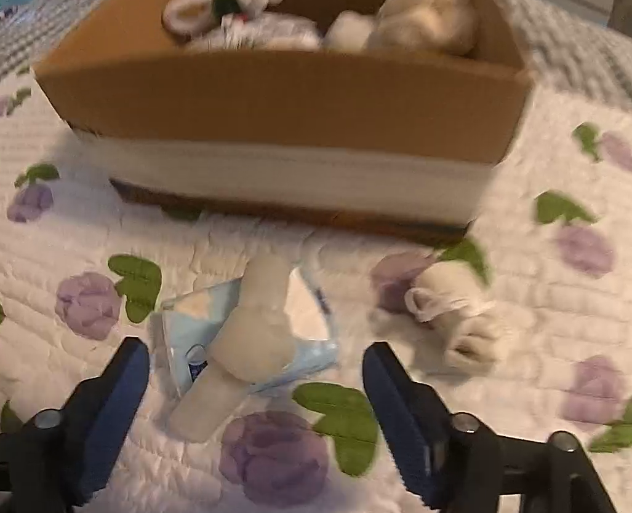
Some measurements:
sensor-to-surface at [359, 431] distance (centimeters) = 14.6
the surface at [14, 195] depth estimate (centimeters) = 23.0
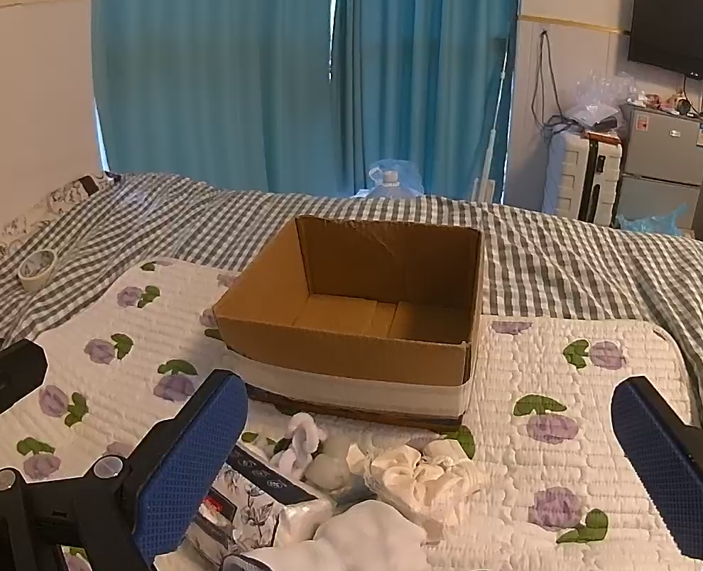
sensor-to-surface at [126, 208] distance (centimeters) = 82.1
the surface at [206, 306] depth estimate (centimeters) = 54.9
